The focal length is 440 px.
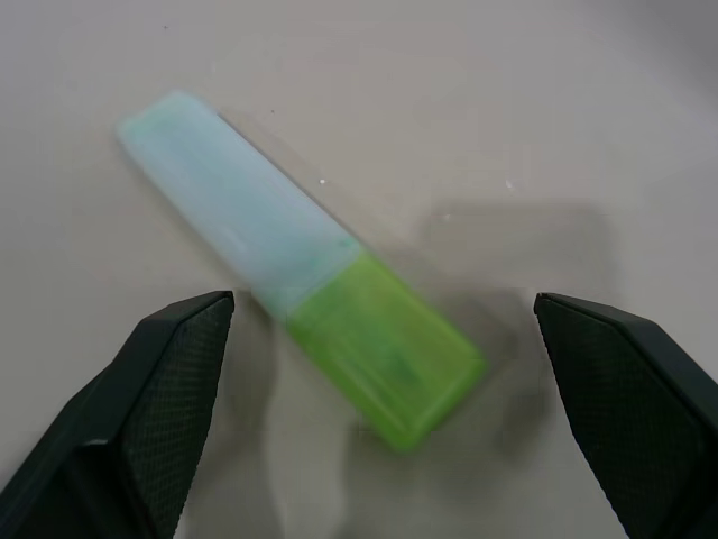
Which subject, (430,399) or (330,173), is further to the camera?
(330,173)

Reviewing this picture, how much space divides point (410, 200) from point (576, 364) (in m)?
0.06

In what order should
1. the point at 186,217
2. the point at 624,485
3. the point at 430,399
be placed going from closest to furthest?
the point at 624,485
the point at 430,399
the point at 186,217

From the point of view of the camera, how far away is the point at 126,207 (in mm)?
118

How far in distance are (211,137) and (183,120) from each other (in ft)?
0.04

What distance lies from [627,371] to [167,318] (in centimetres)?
7.7

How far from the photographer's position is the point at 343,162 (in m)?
0.13

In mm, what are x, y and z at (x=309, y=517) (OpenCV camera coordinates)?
(-10, 51, 90)

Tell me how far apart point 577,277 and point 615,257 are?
13mm

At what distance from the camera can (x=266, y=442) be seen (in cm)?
9.6

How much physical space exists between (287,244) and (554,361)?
6.6cm

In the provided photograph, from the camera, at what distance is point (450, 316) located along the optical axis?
106mm

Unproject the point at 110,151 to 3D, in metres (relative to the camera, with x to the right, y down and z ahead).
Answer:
(-0.072, -0.034, 0.126)

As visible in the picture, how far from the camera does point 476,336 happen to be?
0.10 metres

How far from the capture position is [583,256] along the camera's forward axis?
0.11 metres

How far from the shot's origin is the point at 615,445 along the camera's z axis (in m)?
0.07

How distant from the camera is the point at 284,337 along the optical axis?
105mm

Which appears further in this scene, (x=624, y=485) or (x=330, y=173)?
(x=330, y=173)

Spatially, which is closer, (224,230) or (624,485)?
(624,485)

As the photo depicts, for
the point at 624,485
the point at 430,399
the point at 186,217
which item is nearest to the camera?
the point at 624,485

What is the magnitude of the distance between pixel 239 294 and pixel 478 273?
0.06m

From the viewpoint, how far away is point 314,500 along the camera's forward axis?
91 mm

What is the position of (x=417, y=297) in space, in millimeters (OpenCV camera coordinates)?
(14, 7, 103)
